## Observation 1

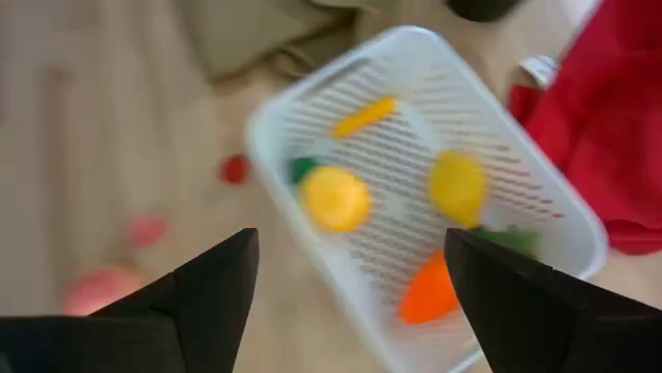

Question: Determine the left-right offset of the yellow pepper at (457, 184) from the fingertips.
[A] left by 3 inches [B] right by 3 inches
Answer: [B] right by 3 inches

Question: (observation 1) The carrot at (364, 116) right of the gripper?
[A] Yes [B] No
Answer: [A] Yes

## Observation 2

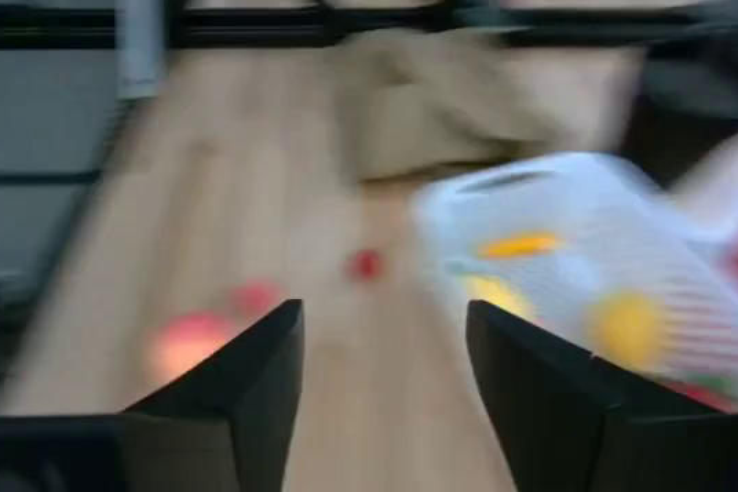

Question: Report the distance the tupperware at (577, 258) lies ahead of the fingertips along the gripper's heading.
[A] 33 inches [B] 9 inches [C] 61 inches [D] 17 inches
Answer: [B] 9 inches

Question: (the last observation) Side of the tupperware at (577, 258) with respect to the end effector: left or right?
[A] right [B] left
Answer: [A] right

